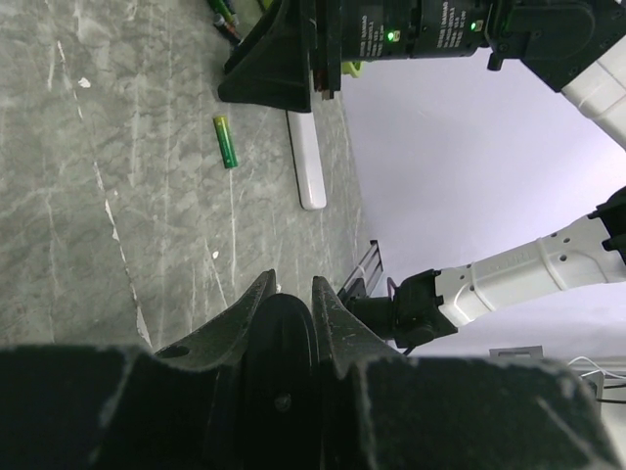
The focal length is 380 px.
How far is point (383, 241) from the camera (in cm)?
82.6
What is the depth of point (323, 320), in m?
0.096
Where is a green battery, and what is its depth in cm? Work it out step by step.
Pixel: (229, 157)
Endpoints: (218, 115), (232, 168)
Apparent size = sqrt((232 - 218)^2 + (168 - 115)^2) = 55 px
Physical size ≈ 4.4 cm
Distance from the camera = focal length * physical size / apparent size = 380 * 4.4 / 55 = 30.4 cm
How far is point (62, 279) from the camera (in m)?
0.183
